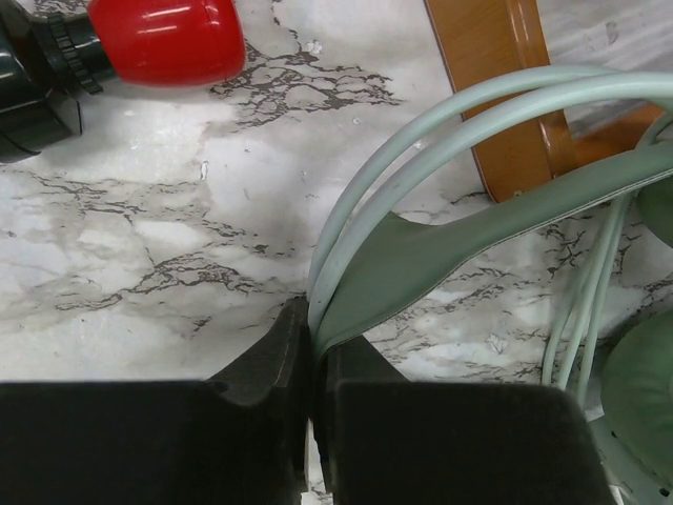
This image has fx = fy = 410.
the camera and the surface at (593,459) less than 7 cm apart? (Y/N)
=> Y
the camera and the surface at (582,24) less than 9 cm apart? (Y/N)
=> N
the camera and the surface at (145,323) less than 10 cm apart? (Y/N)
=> N
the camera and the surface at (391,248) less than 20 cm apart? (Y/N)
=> Y
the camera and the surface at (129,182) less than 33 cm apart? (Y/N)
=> Y
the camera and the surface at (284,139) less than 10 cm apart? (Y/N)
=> N
